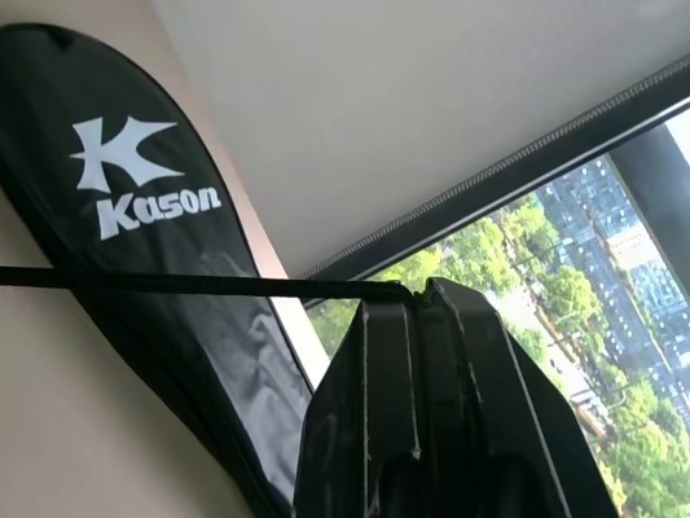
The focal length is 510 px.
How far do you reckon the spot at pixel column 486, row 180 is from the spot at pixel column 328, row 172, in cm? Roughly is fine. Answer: roughly 26 cm
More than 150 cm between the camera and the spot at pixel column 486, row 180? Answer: no
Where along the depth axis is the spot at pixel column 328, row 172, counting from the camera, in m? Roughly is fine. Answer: roughly 0.85 m
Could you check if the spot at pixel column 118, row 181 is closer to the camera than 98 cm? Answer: yes
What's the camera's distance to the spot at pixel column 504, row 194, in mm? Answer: roughly 821 mm
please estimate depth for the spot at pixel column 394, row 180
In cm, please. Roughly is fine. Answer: roughly 85 cm
